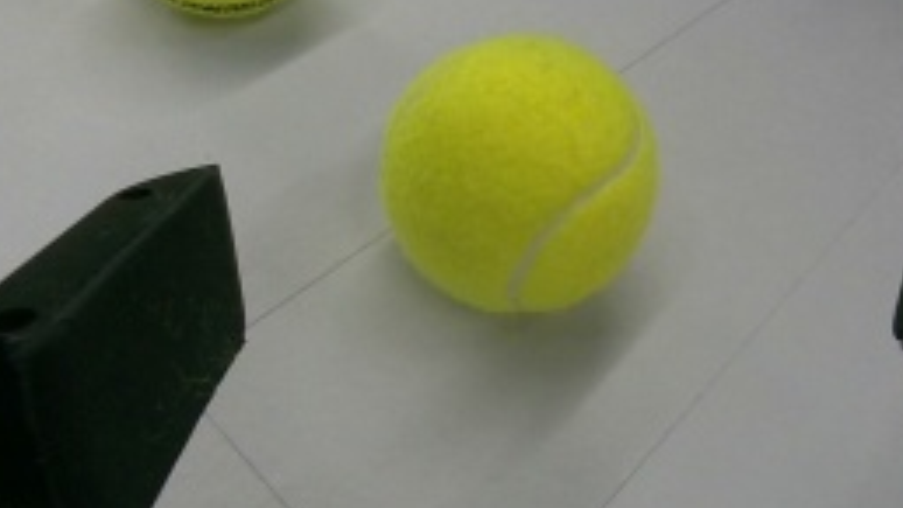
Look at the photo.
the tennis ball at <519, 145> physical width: 6.1 centimetres
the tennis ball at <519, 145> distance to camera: 15.4 centimetres
